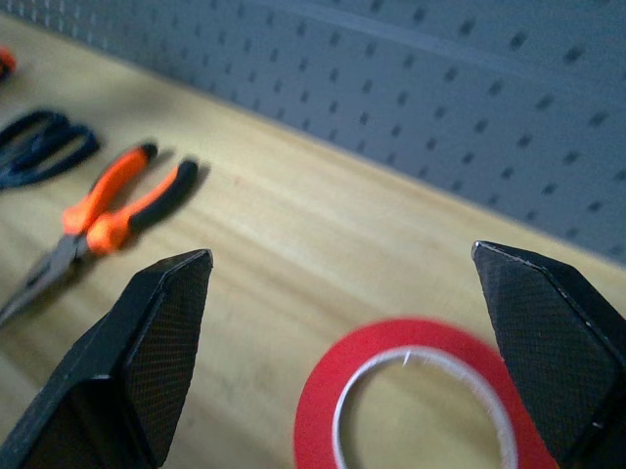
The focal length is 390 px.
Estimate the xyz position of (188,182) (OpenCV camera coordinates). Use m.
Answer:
(-0.086, -0.037, 0.274)

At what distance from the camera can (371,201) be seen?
266 millimetres

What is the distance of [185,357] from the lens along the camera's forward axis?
81 mm

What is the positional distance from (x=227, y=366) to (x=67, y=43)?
0.419 meters

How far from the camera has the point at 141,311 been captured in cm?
6.7

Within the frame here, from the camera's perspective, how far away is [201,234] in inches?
10.05

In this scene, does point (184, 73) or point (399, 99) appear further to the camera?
point (184, 73)

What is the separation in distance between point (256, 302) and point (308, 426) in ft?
0.242

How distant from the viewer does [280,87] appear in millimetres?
291

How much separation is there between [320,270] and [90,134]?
22.7 cm

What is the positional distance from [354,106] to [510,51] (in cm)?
10.2

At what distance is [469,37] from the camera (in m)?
0.192

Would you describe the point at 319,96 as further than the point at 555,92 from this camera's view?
Yes

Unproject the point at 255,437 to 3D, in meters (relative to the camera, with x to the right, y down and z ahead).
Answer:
(-0.025, 0.097, 0.182)

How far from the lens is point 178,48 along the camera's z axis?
1.072 feet

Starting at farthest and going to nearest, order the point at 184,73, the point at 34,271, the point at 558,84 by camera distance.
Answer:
1. the point at 184,73
2. the point at 34,271
3. the point at 558,84

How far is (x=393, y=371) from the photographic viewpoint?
196 mm

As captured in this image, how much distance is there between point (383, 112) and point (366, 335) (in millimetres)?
144

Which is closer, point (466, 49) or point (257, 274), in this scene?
point (466, 49)

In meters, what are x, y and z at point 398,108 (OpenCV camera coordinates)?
(0.057, -0.080, 0.245)

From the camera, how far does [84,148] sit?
0.304 m

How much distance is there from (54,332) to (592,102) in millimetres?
307

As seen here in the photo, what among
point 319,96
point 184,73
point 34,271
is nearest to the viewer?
point 34,271
